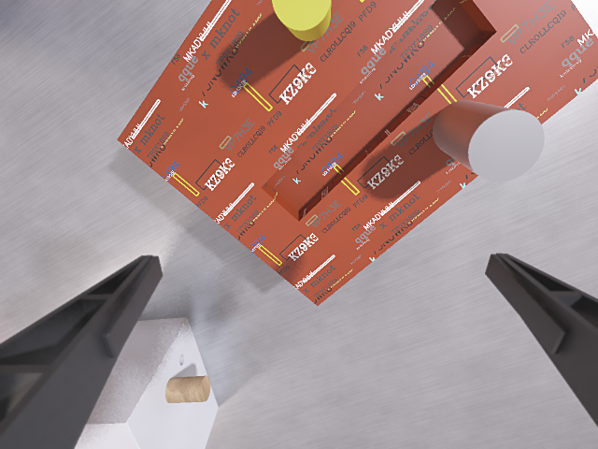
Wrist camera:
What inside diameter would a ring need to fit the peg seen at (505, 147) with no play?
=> 2.9 centimeters
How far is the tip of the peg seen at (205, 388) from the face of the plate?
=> 3.3 centimeters
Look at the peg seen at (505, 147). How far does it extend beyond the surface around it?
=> 5.3 centimeters
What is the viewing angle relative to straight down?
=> 24 degrees
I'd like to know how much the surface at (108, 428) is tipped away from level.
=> 1 degree
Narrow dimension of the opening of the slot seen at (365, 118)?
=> 3.2 centimeters
